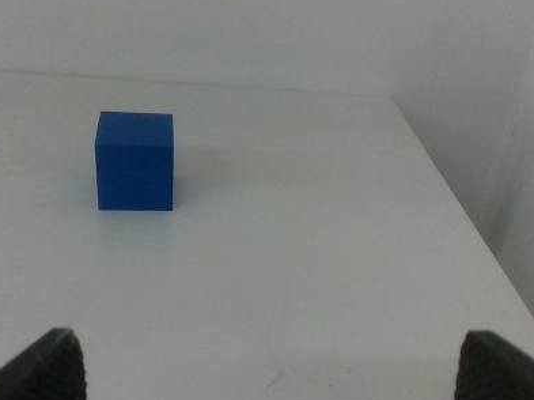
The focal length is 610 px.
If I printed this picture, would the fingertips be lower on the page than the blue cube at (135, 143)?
Yes.
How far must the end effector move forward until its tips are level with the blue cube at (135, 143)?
11.7 in.
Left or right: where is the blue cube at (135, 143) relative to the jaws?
Left.
